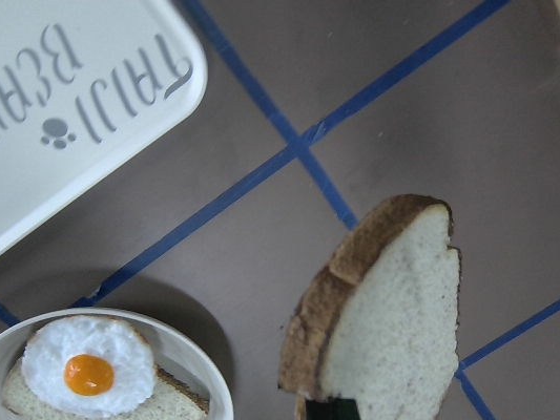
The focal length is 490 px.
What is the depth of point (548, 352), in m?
0.422
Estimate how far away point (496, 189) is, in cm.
35.7
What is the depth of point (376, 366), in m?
0.171
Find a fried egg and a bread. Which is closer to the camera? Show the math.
Fried egg: pixel (87, 364), depth ≈ 34.3 cm
Bread: pixel (370, 336), depth ≈ 16.4 cm
Compare the depths: 16.4 < 34.3
Closer: bread
